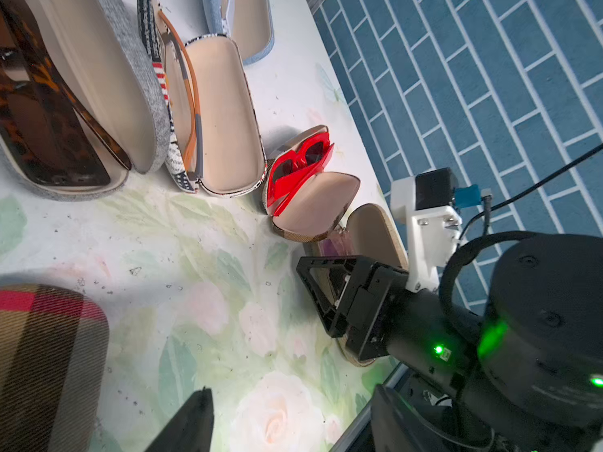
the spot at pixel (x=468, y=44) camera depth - 0.497 m.
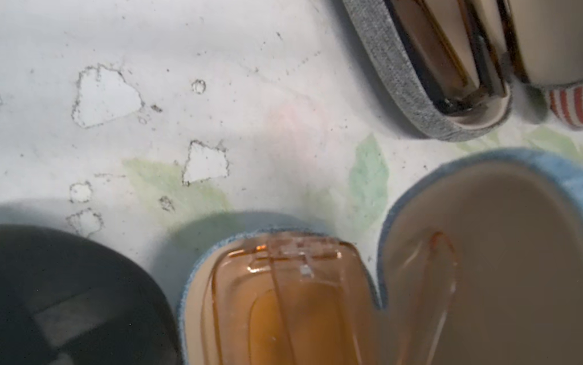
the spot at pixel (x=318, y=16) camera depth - 0.166 m.
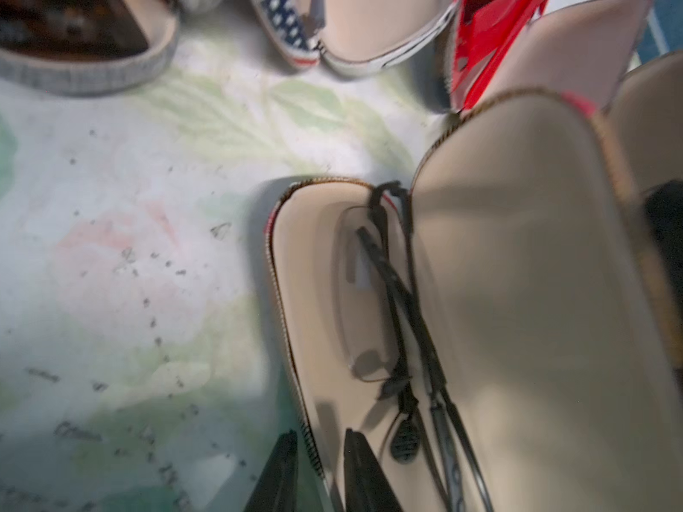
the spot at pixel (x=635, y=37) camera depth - 0.155 m.
